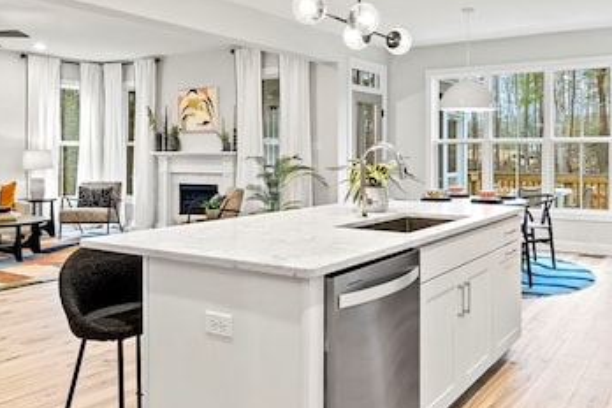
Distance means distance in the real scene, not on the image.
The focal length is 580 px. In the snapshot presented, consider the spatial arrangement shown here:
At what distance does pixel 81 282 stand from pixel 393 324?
132 cm

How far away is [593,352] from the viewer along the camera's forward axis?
3538 millimetres

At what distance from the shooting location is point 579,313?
438cm

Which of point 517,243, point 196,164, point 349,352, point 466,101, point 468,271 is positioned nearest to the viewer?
point 349,352

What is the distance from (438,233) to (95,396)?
1983 mm

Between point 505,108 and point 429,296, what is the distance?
571 cm

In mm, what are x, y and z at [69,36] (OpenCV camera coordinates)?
(-3035, -2209, 8013)

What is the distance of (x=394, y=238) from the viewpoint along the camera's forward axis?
237 centimetres

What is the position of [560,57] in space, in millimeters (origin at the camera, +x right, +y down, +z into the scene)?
(3197, -1848, 6880)

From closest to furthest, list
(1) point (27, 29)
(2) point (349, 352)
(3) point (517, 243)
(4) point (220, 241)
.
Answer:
(2) point (349, 352), (4) point (220, 241), (3) point (517, 243), (1) point (27, 29)

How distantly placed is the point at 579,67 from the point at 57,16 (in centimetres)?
616

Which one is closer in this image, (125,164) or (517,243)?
(517,243)

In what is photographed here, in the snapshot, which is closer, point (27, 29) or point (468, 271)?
point (468, 271)

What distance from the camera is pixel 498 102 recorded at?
753cm

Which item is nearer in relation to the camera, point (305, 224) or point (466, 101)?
point (305, 224)

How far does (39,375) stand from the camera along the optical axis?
3.61 meters

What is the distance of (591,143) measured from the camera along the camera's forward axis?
6.80 metres

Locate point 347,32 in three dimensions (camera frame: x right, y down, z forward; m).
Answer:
(0.23, -0.94, 3.13)

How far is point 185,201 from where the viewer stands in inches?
370

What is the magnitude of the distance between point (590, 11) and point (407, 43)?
357cm

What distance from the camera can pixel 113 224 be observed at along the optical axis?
10.0m

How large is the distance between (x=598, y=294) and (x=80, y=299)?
424 centimetres

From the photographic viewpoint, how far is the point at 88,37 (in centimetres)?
810
